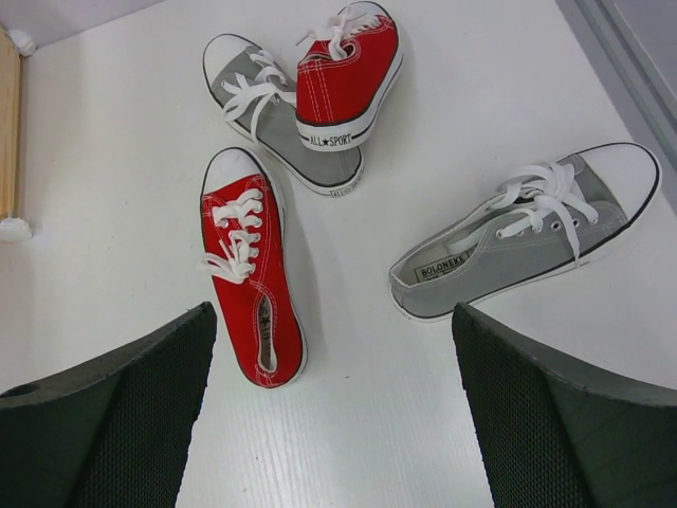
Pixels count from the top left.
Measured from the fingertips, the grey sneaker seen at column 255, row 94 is 13.1 inches away.
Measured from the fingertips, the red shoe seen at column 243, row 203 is 10.8 inches away.
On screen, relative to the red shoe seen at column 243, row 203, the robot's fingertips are lower.
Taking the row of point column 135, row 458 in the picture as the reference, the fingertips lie above it.
